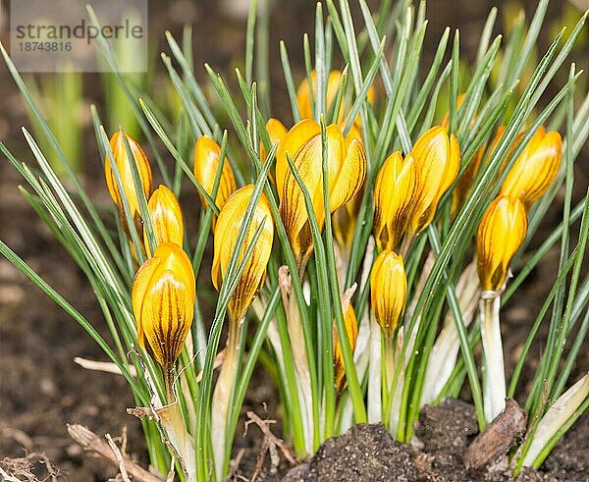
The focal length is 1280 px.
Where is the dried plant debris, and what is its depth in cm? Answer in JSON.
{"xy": [496, 437], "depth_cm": 30.3}
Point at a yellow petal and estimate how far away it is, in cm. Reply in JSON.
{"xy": [230, 243], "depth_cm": 27.4}
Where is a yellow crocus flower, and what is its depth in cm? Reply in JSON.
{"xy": [313, 178], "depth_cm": 27.5}
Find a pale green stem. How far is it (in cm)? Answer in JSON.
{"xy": [300, 372], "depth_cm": 30.7}
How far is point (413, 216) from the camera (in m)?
0.290
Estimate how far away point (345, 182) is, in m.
0.278
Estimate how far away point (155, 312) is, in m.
0.266
